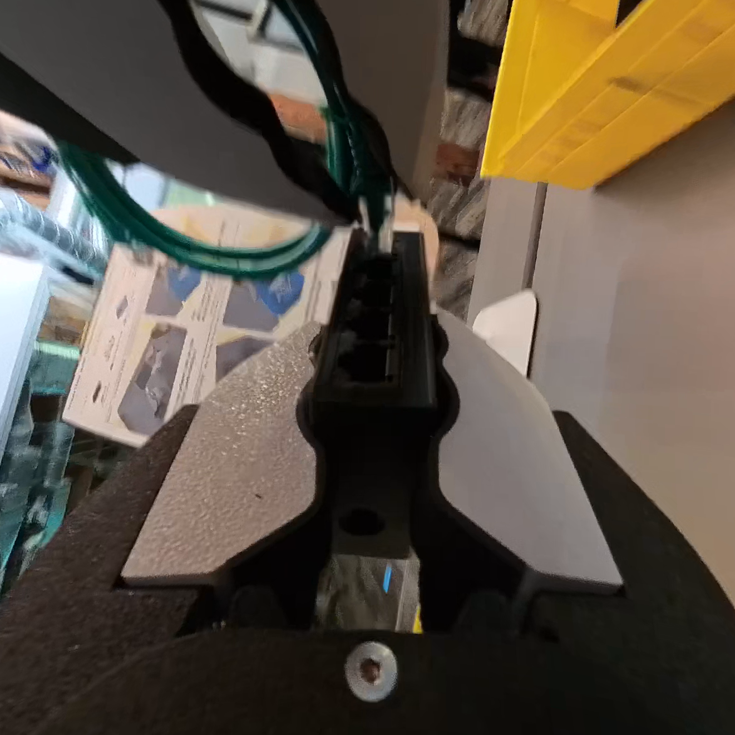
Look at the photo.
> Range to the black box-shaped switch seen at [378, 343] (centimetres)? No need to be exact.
10
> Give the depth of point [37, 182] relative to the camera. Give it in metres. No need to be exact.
3.50
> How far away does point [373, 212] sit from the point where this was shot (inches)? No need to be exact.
5
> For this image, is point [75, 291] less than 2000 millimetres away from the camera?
no
